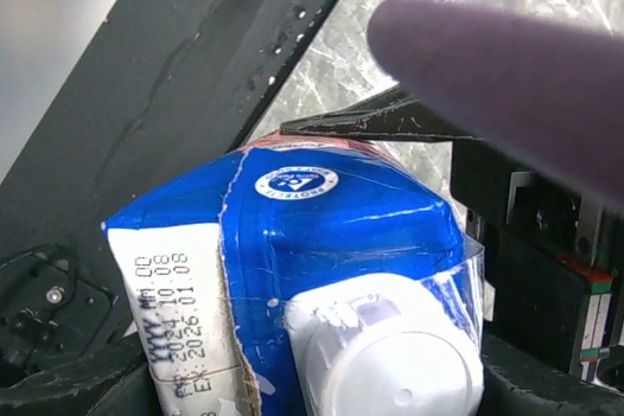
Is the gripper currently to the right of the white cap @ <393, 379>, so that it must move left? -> No
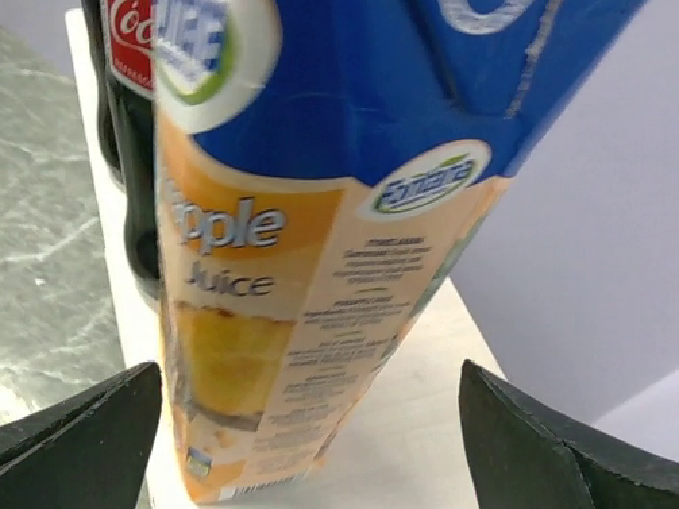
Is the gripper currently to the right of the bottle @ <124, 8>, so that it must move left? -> Yes
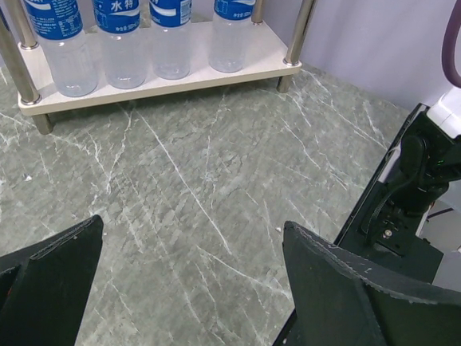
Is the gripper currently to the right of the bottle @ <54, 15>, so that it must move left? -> Yes
